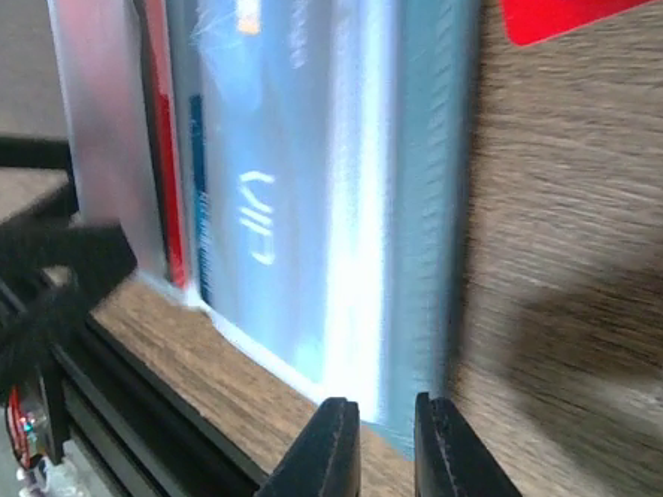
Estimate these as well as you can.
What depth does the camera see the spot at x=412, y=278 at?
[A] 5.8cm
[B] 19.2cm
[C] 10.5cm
[C]
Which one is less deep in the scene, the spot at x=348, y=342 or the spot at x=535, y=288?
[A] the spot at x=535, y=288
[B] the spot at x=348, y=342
[A]
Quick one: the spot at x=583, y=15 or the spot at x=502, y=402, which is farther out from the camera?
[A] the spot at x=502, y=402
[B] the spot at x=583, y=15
[A]
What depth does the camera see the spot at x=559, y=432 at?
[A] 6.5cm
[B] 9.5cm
[B]
